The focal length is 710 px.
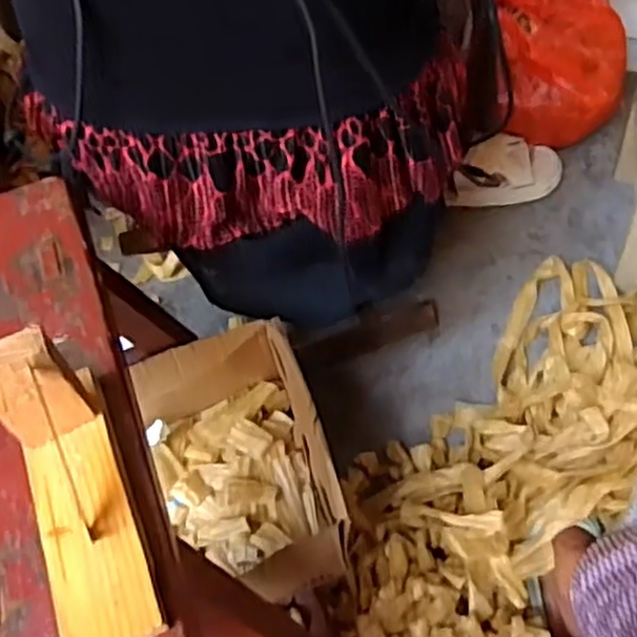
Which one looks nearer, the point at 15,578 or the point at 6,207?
the point at 15,578

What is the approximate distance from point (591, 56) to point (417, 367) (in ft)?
1.76

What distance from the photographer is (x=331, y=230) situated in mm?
618

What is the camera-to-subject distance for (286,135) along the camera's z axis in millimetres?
567

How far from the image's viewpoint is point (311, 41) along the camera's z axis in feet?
1.51

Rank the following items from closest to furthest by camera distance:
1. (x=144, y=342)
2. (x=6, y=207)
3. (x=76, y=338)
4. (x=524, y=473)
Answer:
(x=76, y=338) < (x=6, y=207) < (x=144, y=342) < (x=524, y=473)

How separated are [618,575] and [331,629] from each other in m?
0.25

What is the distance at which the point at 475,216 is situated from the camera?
1.06 meters

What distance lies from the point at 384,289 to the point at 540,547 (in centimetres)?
29.1

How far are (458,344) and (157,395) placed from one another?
405mm

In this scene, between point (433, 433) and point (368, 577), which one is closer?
point (368, 577)

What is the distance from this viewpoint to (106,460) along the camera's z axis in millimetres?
423

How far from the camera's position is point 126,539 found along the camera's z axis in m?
0.40

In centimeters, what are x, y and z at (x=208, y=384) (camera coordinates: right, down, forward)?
(-10.4, 5.9, 72.9)

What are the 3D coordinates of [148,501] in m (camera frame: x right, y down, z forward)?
(-0.093, 0.099, 0.431)

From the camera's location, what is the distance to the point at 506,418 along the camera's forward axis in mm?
842

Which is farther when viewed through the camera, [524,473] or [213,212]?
[524,473]

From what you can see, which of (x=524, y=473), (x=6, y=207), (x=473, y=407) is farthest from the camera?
(x=473, y=407)

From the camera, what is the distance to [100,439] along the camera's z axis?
1.412ft

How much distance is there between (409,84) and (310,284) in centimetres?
21.1

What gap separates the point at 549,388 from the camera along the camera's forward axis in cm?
84.7

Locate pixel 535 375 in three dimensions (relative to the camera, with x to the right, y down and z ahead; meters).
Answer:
(0.271, 0.068, 0.875)
